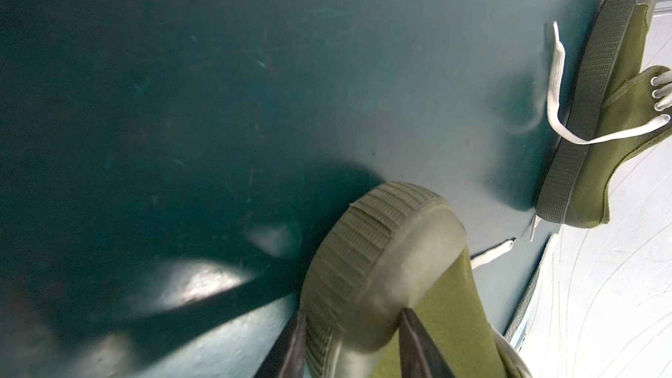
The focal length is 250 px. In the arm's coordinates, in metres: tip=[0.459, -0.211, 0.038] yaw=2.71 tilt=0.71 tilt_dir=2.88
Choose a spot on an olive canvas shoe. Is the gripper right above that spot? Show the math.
Olive canvas shoe: pixel (383, 247)
Spot straight below the gripper: (351, 327)
Offset right in the picture ≈ 0.007 m
Offset up in the picture ≈ 0.035 m
Picture right, in the arm's axes = (cos(yaw), sin(yaw)) = (cos(2.71), sin(2.71)) = (-0.908, 0.418)
Picture up, in the arm's axes = (-sin(yaw), cos(yaw)) = (-0.418, -0.908)
Move = offset right × picture right + offset up × picture up = 0.007 × (-0.908, 0.418) + 0.035 × (-0.418, -0.908) = (-0.021, -0.029) m
New position = tip + move = (0.459, -0.211) + (-0.021, -0.029) = (0.438, -0.240) m
Length of the move = √((-0.021)² + (-0.029)²) = 0.036 m
Lined up (within 0.02 m)? 0.036 ≥ 0.02, so no
